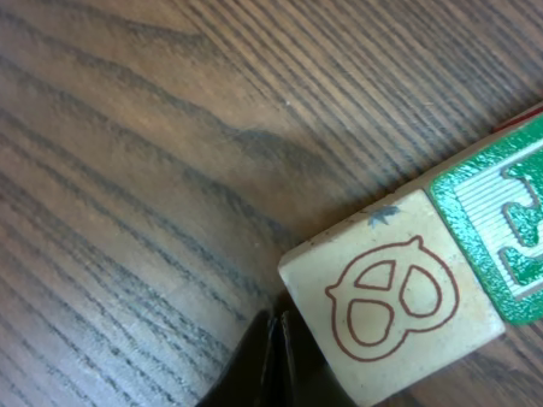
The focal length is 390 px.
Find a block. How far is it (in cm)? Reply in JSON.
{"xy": [395, 306], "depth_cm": 7.0}
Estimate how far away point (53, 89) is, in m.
0.11
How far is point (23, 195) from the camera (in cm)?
10.8
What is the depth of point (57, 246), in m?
0.11
